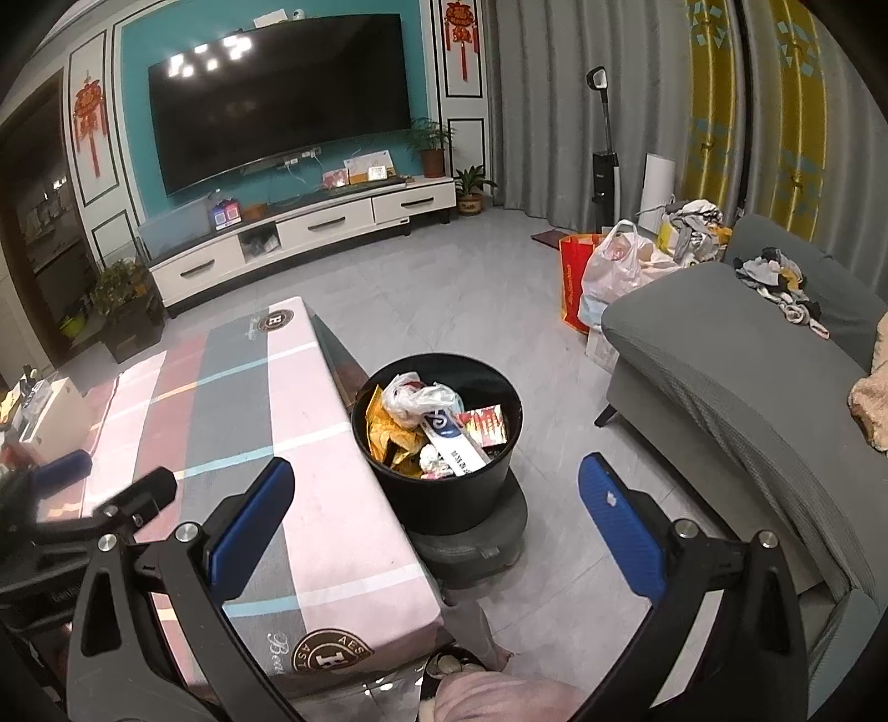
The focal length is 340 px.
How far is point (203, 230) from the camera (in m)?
1.53
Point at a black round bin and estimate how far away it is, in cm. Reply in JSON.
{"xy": [444, 494], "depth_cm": 36.1}
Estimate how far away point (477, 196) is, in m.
2.39
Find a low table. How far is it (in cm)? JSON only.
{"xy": [310, 500], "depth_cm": 34.2}
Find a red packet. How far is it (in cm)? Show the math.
Position in the image: (488, 425)
Opposite edges: (478, 409), (488, 447)
Size in the image = √((488 − 478)² + (447 − 409)²) = 39 px
Actual size ≈ 5.6 cm
Depth = focal length × actual size / size in the image = 340 × 5.6 / 39 = 48.8 cm
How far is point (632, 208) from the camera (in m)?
1.56
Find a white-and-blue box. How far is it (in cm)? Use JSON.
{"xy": [454, 445], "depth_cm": 44.3}
